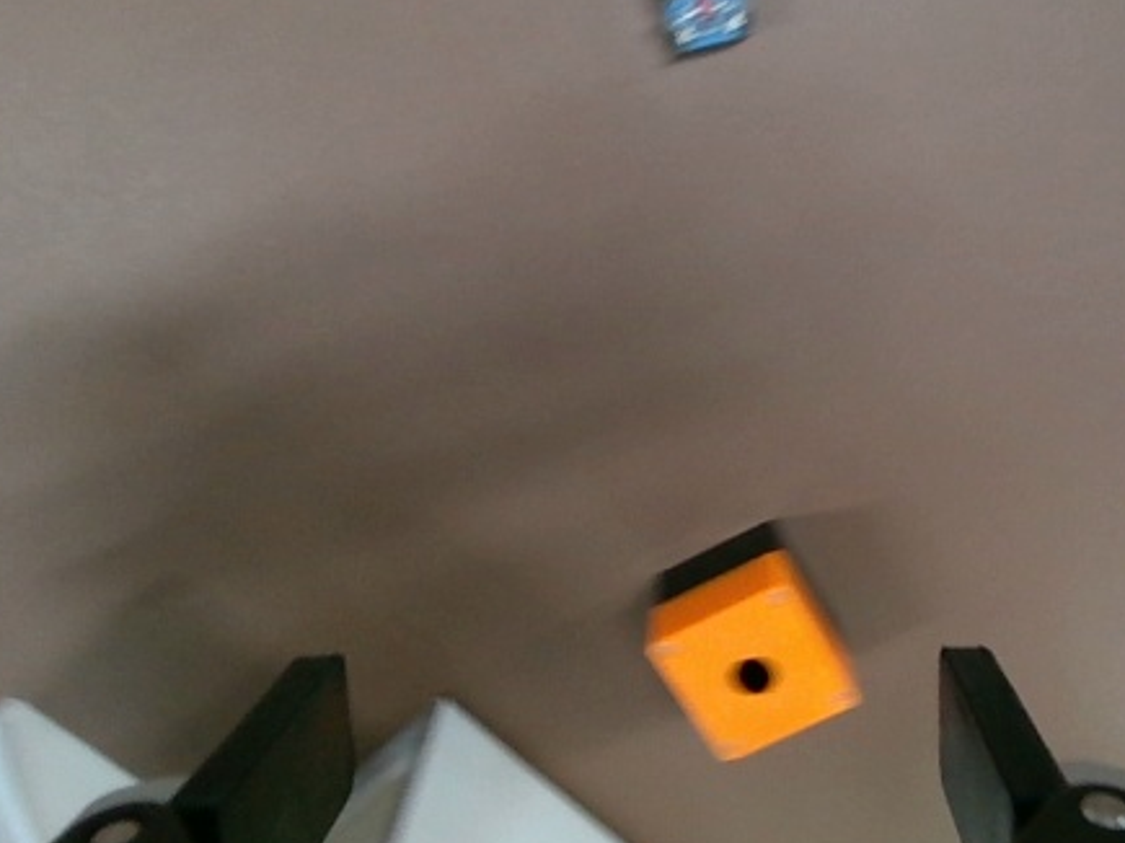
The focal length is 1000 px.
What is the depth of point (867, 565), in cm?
53.9
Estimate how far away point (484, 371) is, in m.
0.505
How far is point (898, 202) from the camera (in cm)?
48.0
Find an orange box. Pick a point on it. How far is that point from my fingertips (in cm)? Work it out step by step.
Where the fingertips would meet: at (646, 668), depth ≈ 16.4 cm
Orange box: at (748, 655), depth ≈ 48.1 cm
Forward = object depth - fingertip depth = 48.1 - 16.4 = 31.7 cm
Right of the fingertips ≈ 2.8 cm
Down from the fingertips ≈ 10.9 cm
Straight-line distance = √(forward² + right² + down²) = √(31.7² + 2.8² + 10.9²) = 33.6 cm
